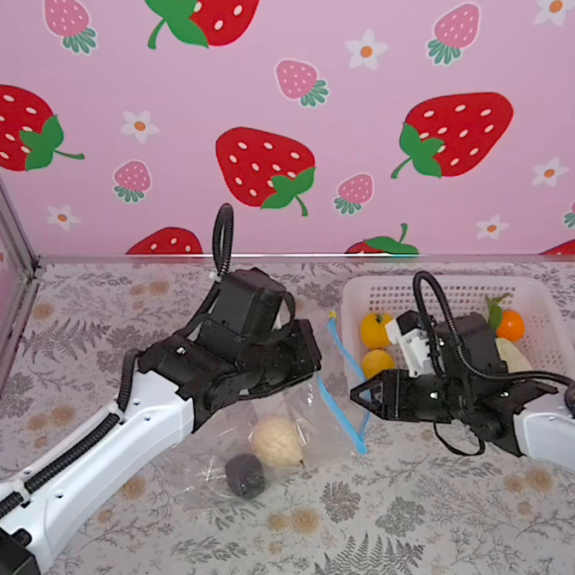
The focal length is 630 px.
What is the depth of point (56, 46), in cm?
94.6
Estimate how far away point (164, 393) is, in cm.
54.5
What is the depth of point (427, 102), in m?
1.025
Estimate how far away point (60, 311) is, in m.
1.162
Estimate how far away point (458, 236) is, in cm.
124.3
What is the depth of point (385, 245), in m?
1.261
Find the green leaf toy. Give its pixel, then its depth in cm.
(497, 314), 106.7 cm
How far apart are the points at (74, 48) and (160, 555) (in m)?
0.759
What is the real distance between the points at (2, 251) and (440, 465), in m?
0.896
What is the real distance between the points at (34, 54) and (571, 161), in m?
0.911
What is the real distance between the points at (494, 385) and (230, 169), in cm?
62.4
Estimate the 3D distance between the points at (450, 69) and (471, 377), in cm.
53.6
